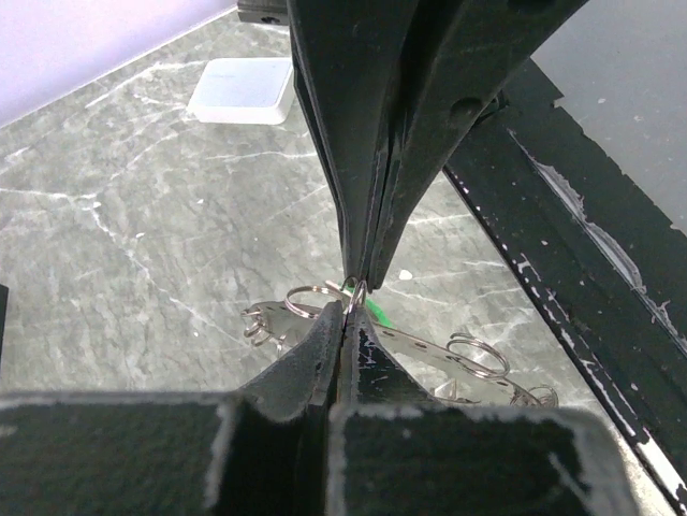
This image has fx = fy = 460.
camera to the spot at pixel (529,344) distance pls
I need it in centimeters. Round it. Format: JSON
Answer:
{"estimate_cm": 32}
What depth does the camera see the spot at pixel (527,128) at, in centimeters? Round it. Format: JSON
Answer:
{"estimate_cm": 40}
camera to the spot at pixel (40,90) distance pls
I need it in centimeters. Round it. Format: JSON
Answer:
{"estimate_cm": 63}
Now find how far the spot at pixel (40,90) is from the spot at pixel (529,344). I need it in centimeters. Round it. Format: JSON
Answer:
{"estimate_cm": 68}
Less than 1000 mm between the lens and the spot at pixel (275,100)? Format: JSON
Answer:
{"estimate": true}
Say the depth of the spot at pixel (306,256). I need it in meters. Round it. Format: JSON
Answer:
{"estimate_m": 0.40}
